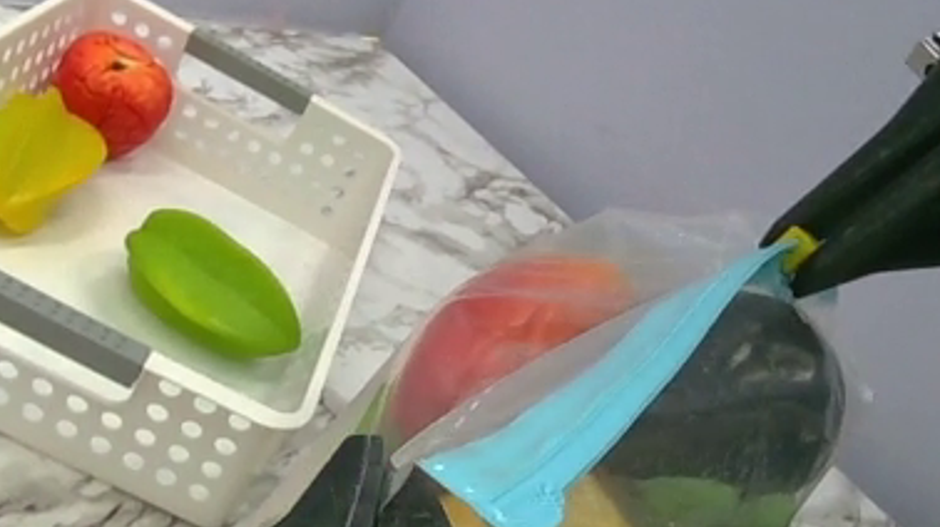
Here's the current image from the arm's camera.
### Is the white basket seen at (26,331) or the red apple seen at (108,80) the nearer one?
The white basket.

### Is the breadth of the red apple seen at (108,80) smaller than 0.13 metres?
Yes.

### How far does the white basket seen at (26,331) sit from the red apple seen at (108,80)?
9 inches.

